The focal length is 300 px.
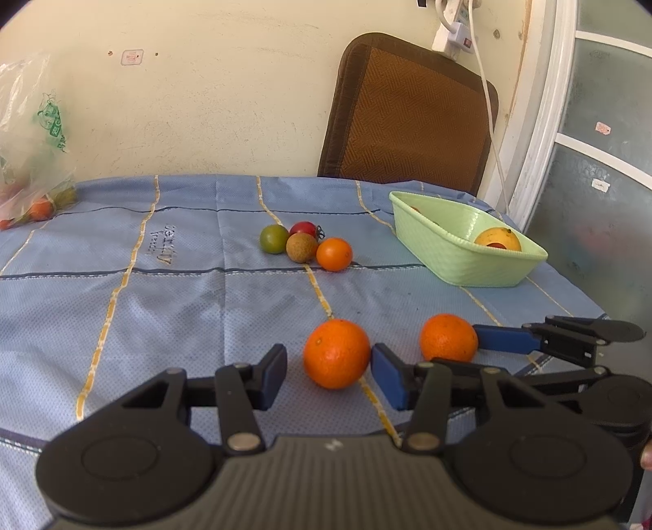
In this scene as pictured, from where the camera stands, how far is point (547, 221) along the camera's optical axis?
0.530m

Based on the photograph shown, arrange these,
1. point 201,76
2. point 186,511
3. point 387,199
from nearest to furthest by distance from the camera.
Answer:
1. point 186,511
2. point 201,76
3. point 387,199

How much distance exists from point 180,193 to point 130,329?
0.287 m

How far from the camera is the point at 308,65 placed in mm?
377

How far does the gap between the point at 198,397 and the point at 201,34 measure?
18.09 inches

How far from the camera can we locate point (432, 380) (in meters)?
0.089

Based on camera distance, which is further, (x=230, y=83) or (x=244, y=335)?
(x=230, y=83)

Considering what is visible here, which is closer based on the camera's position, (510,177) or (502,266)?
(502,266)

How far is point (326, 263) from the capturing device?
0.261 m

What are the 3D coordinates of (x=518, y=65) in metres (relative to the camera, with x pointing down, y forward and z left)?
(-0.504, 0.474, -0.434)

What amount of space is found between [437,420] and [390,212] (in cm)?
43.8

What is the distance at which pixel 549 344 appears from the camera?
0.166m

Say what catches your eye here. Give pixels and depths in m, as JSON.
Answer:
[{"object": "blue cloth", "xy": [163, 306], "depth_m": 0.183}]

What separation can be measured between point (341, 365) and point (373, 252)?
0.203 metres

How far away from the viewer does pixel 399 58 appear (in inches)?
15.10

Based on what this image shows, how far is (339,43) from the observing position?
0.368m

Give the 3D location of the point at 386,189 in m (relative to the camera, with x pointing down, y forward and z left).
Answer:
(-0.151, 0.483, -0.089)

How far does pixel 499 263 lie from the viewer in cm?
27.8
